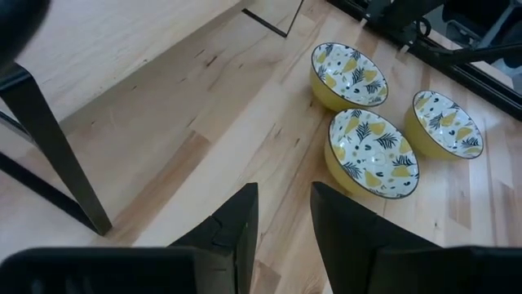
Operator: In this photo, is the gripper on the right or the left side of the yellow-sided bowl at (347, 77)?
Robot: left
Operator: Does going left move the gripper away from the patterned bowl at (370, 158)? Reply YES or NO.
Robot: YES
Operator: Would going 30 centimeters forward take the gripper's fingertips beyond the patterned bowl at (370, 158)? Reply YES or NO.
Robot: YES
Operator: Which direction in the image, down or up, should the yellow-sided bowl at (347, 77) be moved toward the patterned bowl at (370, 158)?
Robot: down
